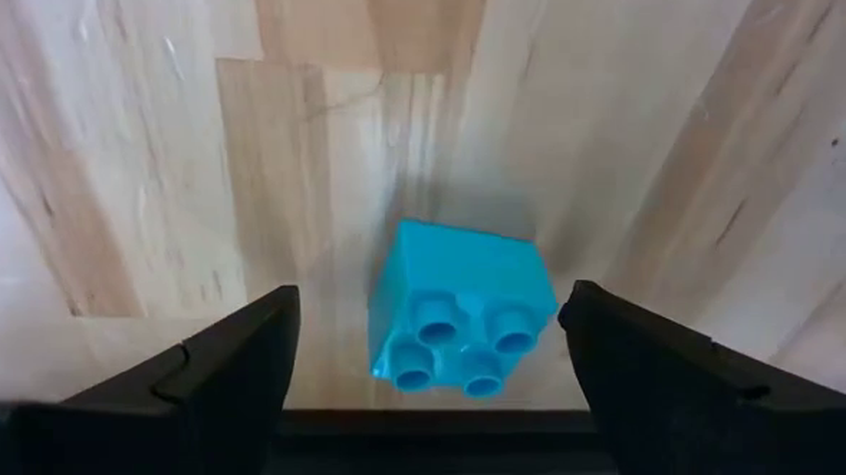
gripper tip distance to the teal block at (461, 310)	0.022 m.
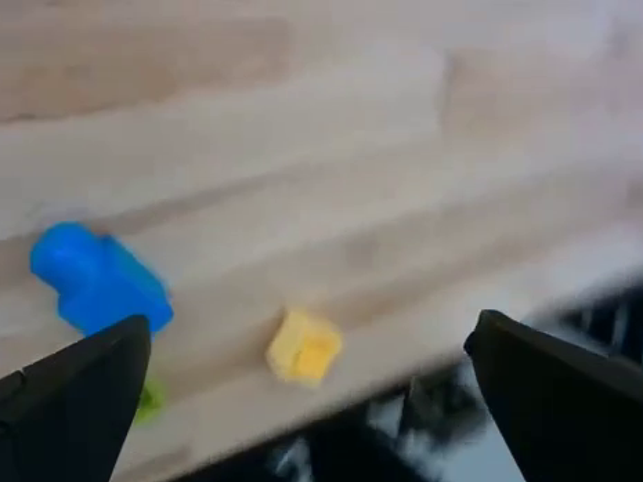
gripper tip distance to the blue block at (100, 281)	0.105 m.
